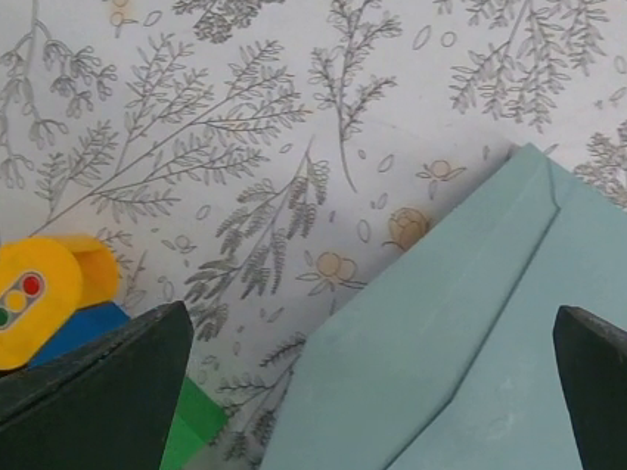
Is the point at (611, 394) farther from the camera than the point at (267, 152), or is it the other way around?
Answer:
point at (267, 152)
i need the depth for the point at (444, 273)
In centimetres, please. Number only.
Answer:
26.9
Where along the depth axis is the point at (335, 177), counting from the camera? In centimetres, please. Number only.
Answer:
27.9
What's the 3D distance the point at (36, 151) to the point at (335, 177)? In centimetres, please. Number only.
Answer:
14.0
